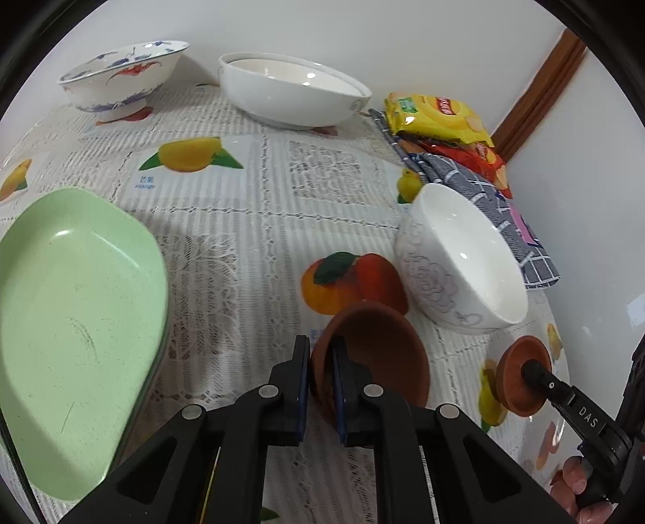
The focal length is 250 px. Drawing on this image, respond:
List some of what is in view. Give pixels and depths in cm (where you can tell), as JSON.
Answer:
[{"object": "wide white dish", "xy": [294, 93], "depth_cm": 18.3}, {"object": "white bowl", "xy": [464, 262], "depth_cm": 19.5}, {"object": "blue-and-red patterned bowl", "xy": [121, 81]}, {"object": "green plate", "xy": [77, 323]}]

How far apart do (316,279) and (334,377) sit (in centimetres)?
8.0

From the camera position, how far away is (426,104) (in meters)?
0.301

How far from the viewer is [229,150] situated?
18.8 cm

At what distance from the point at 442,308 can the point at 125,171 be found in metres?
0.256

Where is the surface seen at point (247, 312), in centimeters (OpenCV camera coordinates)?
(-3.9, 1.8, 13.2)

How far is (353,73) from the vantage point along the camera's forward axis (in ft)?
1.032

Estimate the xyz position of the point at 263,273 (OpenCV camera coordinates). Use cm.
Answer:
(-3.3, -0.4, 14.7)

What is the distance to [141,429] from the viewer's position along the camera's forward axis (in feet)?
0.267

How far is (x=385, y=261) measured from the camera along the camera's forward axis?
19.0 cm

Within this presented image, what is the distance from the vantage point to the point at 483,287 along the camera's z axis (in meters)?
0.181

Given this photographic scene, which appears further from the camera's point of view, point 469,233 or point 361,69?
point 361,69

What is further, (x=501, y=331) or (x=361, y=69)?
(x=361, y=69)

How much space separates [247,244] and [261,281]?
0.028m

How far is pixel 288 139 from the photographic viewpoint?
22.2 cm

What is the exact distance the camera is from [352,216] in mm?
203

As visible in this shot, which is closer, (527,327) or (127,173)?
(127,173)

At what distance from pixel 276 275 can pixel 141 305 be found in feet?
0.269
